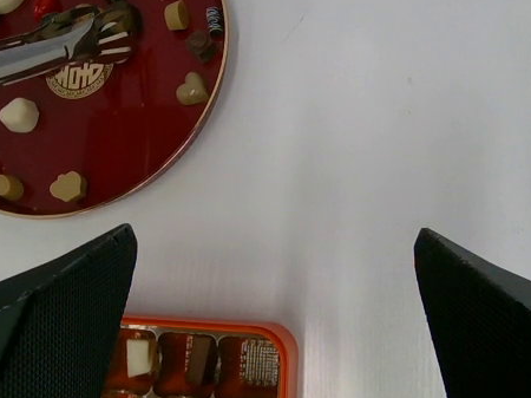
Would a gripper entering from the left border of the photo reach the gold seal-like emblem sooner than one entering from the right border?
Options: no | yes
yes
If someone wants the gripper to touch the gold seal-like emblem, which way, right or left, should they move it in the camera's view?
Options: right | left
left
